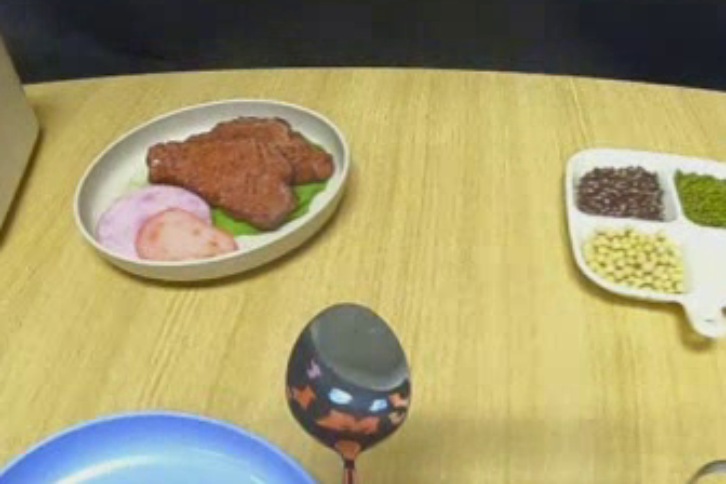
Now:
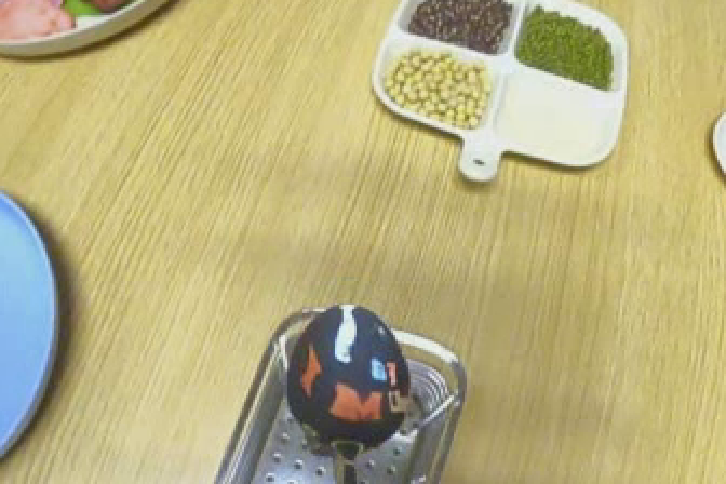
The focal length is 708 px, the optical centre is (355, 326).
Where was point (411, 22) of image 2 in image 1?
[582, 205]
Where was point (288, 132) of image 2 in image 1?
[511, 327]
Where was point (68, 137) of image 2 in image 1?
[271, 365]
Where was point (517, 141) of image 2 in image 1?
out of view
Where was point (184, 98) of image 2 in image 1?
[388, 306]
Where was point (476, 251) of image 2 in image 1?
out of view
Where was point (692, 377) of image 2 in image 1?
out of view
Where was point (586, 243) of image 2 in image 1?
out of view
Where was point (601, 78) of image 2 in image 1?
out of view
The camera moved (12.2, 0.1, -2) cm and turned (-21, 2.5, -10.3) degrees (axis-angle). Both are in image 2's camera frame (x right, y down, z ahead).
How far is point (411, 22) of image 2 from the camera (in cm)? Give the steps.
Same point in image 1: (582, 205)
Lens distortion: too large to triangulate
Estimated depth ≈ 41.2 cm
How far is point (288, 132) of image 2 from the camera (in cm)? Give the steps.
Same point in image 1: (511, 327)
Lens distortion: too large to triangulate
Estimated depth ≈ 39.5 cm
